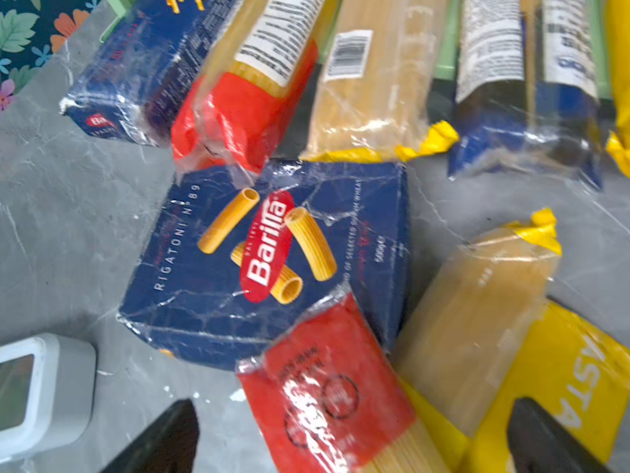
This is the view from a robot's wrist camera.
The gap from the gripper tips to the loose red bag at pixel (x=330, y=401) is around 114mm.
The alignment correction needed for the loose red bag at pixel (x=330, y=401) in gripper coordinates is 8mm left and 89mm down.
